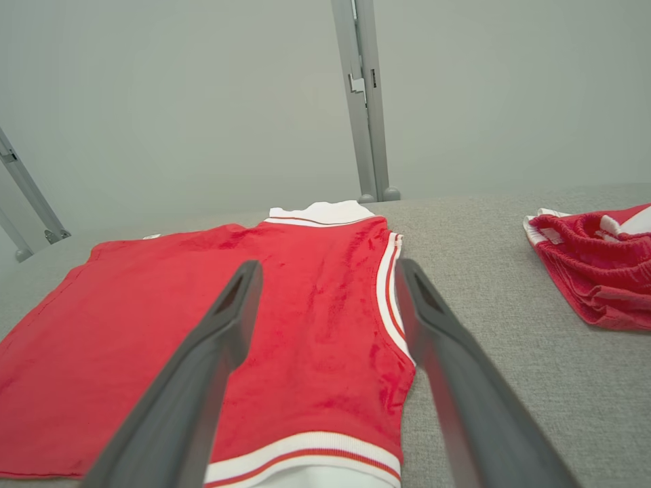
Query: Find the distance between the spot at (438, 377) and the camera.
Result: Around 7.4cm.
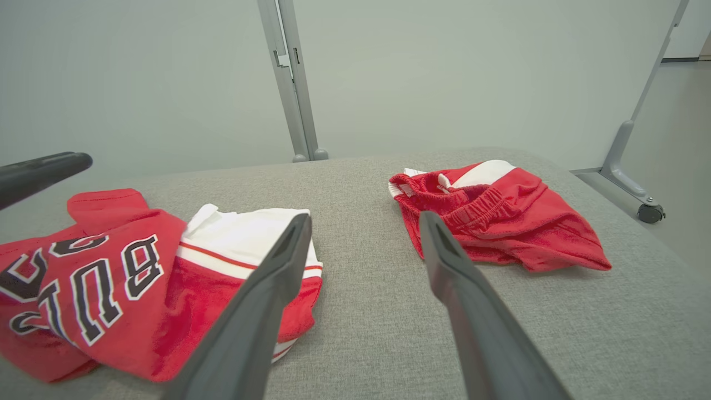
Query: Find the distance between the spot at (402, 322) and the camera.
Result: Around 20.3cm.
